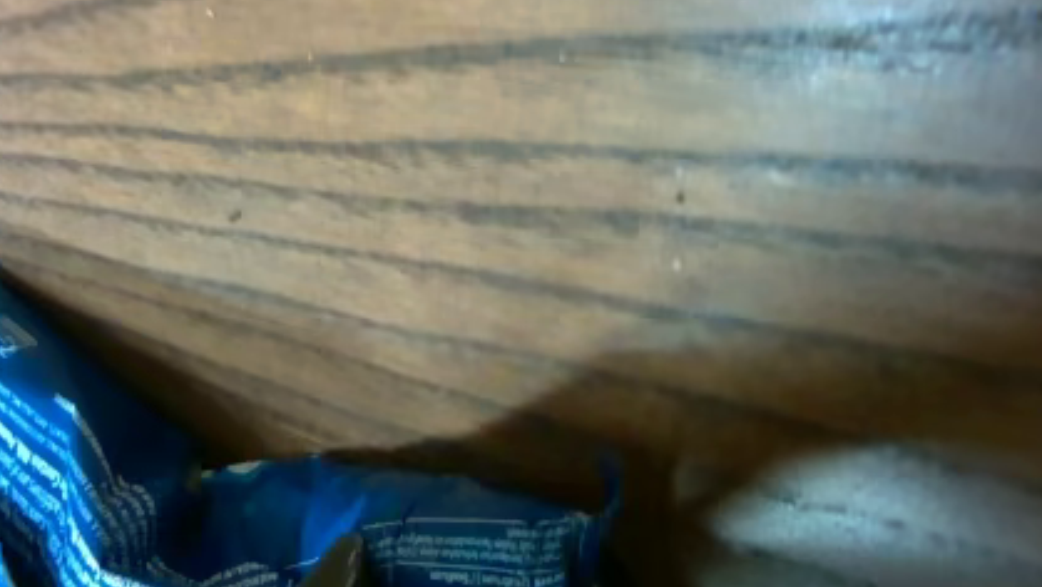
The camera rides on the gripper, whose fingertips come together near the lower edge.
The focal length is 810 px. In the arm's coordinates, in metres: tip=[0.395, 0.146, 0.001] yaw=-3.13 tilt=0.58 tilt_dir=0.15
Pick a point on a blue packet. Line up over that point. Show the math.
Blue packet: at (140, 558)
Going straight down, the gripper lands at: (470, 580)
Error right in the picture ≈ -0.053 m
Error up in the picture ≈ -0.018 m (as if seen from straight overhead; perspective puts the point's pixel above the landing spot)
Picture right, in the arm's axes = (cos(yaw), sin(yaw)) = (cos(-3.13), sin(-3.13)) = (-1.000, -0.012)
Picture up, in the arm's axes = (-sin(yaw), cos(yaw)) = (0.012, -1.000)
Move = error right × picture right + error up × picture up = -0.053 × (-1.000, -0.012) + (-0.018) × (0.012, -1.000) = (0.053, 0.019) m
Goal = tip + move = (0.395, 0.146) + (0.053, 0.019) = (0.448, 0.165) m
Length of the move = √(0.053² + 0.019²) = 0.056 m
Lined up before the move (within 0.02 m)? 0.056 ≥ 0.02, so no
